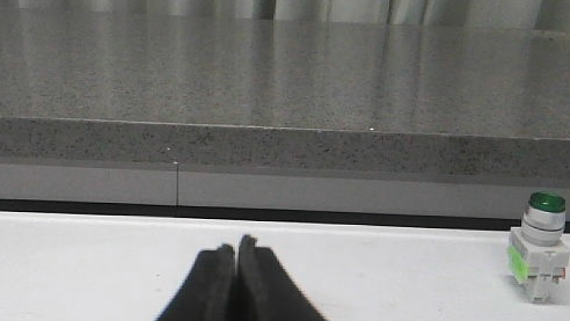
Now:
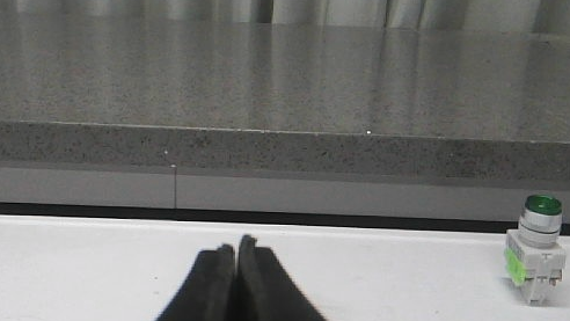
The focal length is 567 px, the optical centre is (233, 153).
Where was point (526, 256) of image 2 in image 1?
[530, 254]
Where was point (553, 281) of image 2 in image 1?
[556, 278]
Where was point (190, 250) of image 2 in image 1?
[191, 249]
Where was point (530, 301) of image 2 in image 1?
[533, 299]
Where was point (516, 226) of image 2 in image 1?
[519, 224]
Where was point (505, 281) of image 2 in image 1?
[508, 278]
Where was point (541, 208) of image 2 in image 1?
[545, 205]
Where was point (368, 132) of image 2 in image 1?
[372, 129]
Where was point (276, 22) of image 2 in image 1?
[278, 19]
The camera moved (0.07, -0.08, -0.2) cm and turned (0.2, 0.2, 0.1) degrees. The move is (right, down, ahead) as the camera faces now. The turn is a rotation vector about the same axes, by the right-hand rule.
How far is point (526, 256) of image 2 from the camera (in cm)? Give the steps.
Same point in image 1: (530, 254)
Lens distortion: small
Corrected for the turn = (530, 254) rotated by (-0.2, -0.2, -0.1) degrees = (528, 255)
Shift in x = 528 - 526 = 2 px, too small to triangulate
Depth by eye ≈ 42.4 cm
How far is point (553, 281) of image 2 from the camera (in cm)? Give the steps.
Same point in image 1: (556, 278)
Lens distortion: small
Corrected for the turn = (556, 278) rotated by (-0.2, -0.2, -0.1) degrees = (554, 279)
Shift in y = 279 - 281 = -2 px, too small to triangulate
Depth by eye ≈ 42.8 cm
